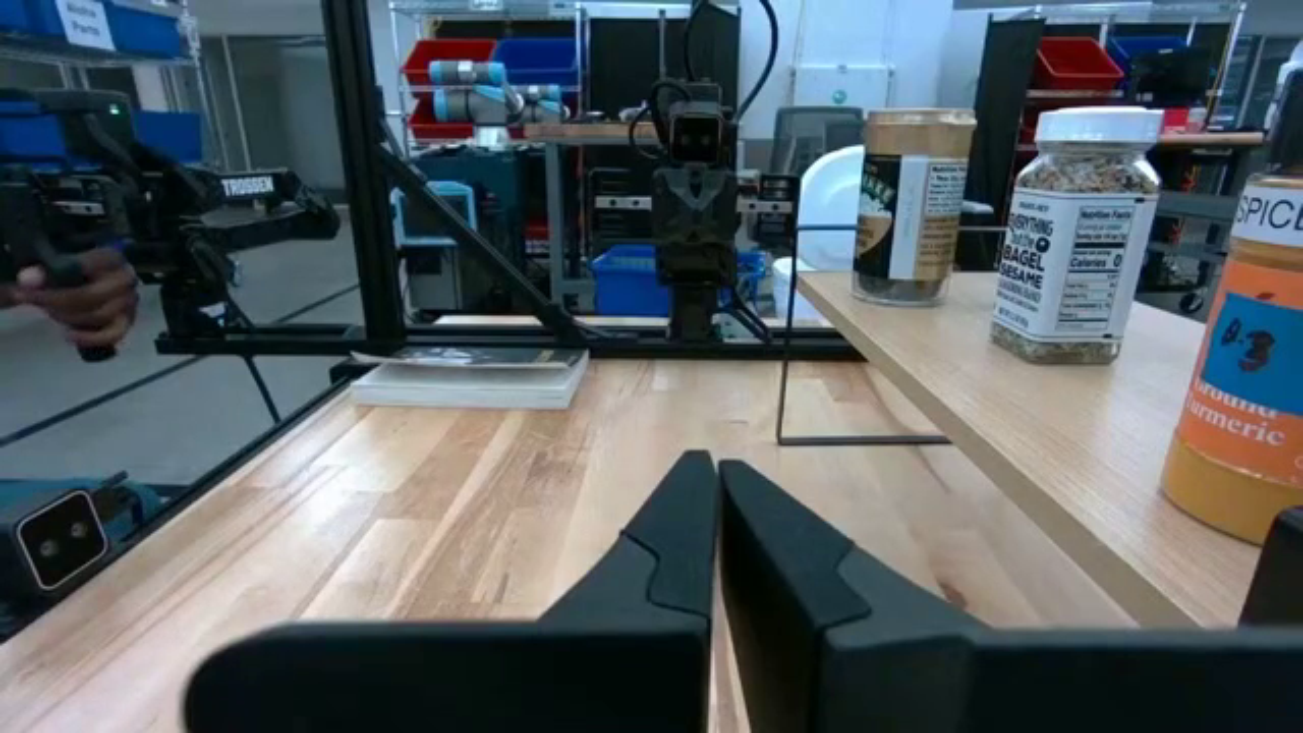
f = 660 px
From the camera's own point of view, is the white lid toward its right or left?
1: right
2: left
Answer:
1: right
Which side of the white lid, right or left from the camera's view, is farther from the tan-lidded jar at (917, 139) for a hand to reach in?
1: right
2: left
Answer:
1: right
